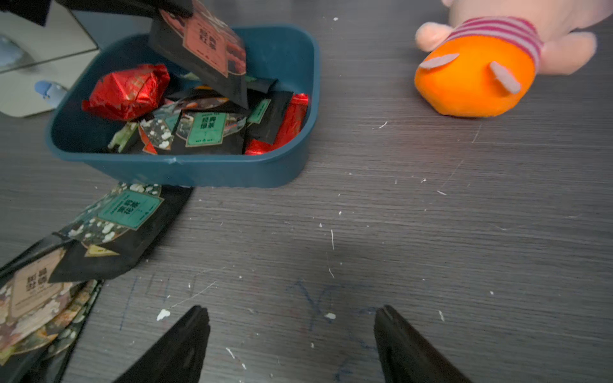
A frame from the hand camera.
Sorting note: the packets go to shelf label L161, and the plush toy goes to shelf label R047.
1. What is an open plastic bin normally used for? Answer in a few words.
Holding and storing small items
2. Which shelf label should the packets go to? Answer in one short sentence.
The packets should go to shelf label L161.
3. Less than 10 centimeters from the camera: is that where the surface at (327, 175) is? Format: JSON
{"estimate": false}
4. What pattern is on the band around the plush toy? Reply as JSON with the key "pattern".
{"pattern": "stripes"}
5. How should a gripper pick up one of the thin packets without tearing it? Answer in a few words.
Pinch it gently by an edge
